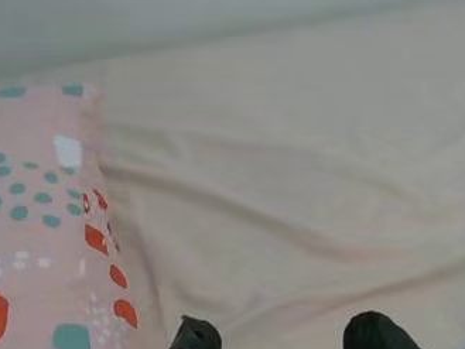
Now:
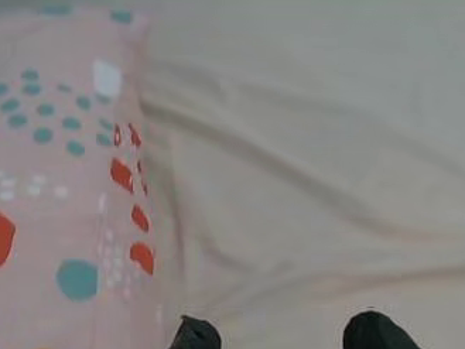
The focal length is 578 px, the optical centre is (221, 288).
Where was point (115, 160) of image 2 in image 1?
[87, 226]
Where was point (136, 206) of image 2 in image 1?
[112, 266]
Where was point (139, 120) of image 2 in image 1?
[102, 185]
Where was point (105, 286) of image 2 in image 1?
[96, 344]
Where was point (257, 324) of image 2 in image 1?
out of view
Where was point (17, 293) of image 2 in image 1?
out of view
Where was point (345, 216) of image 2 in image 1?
[304, 248]
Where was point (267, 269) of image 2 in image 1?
[240, 306]
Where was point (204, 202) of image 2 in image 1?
[172, 252]
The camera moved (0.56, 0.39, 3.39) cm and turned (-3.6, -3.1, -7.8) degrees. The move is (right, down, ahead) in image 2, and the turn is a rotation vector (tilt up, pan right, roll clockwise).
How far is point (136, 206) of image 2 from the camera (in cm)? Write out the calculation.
Same point in image 1: (112, 266)
Lens distortion: small
Without the rotation = (112, 266) rotated by (3.6, 3.1, 7.8) degrees = (150, 217)
Shift in x = 150 - 136 = 14 px
Pixels from centre = 150 - 221 = -71 px
Depth = (focal length * move right - pixels from centre * move ahead) / shift = (578 * 0.56 - (-71) * 3.39) / 14 = (323.68 - (-240.69)) / 14 = 564.37 / 14 = 40.3 cm
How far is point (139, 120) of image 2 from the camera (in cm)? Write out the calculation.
Same point in image 1: (102, 185)
Lens distortion: small
Without the rotation = (102, 185) rotated by (3.6, 3.1, 7.8) degrees = (150, 135)
Shift in y = 135 - 120 = 15 px
Pixels from centre = 135 - 288 = -153 px
Depth = (focal length * move down - pixels from centre * move ahead) / shift = (578 * 0.39 - (-153) * 3.39) / 15 = (225.42 - (-518.67)) / 15 = 744.09 / 15 = 49.6 cm
